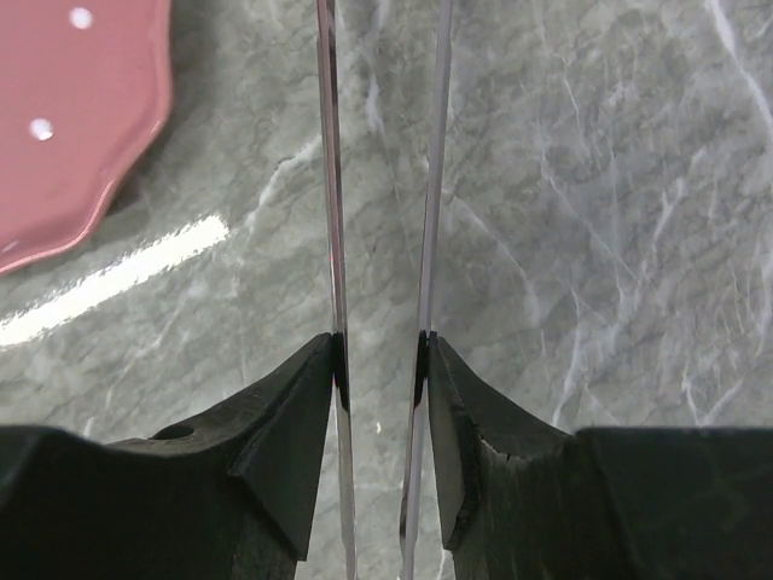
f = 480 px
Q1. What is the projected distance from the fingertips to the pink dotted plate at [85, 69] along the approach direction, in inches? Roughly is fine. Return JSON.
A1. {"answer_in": 3}

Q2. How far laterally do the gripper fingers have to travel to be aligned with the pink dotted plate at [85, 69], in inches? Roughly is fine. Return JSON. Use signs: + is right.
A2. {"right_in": -4}

